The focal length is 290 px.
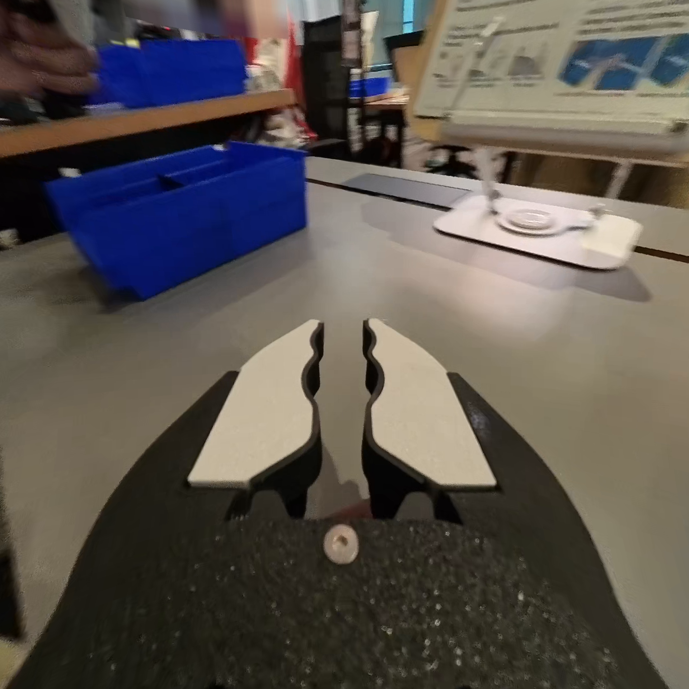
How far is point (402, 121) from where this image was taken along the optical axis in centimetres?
240.1

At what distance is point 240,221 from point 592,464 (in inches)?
16.68

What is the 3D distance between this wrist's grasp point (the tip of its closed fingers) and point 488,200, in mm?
432

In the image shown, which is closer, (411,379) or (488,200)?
(411,379)

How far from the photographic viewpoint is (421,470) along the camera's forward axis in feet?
0.214

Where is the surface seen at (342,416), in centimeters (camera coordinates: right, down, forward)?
(-0.1, 5.4, 21.4)

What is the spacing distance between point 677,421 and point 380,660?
0.869 feet

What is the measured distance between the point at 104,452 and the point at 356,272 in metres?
0.293

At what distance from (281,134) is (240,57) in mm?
391

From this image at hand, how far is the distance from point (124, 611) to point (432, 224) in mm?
488

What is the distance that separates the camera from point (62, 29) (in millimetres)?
236

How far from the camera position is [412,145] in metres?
3.868

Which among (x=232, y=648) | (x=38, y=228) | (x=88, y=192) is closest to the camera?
(x=232, y=648)

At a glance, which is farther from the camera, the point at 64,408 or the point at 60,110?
the point at 60,110

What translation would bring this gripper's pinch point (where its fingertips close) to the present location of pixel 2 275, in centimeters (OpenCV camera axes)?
(-50.3, -9.1, 28.2)

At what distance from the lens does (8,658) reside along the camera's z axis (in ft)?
0.466

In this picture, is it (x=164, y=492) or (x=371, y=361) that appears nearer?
(x=164, y=492)

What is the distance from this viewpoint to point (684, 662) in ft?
0.389

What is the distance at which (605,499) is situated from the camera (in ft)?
0.534

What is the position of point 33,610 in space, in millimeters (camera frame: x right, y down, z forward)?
(-158, 135, 147)

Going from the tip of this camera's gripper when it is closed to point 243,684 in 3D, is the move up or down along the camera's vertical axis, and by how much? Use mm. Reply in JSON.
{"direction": "down", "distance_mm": 52}

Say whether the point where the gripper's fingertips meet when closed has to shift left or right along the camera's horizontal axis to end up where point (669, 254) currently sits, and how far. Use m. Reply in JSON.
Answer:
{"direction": "right", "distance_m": 0.377}

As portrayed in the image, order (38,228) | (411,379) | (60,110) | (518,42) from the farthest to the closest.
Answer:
1. (38,228)
2. (60,110)
3. (518,42)
4. (411,379)

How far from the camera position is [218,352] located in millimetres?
274

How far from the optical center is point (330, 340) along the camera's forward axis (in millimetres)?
274

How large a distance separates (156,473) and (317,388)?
5.6 centimetres

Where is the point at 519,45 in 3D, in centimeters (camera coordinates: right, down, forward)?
(17.1, -29.2, 28.3)
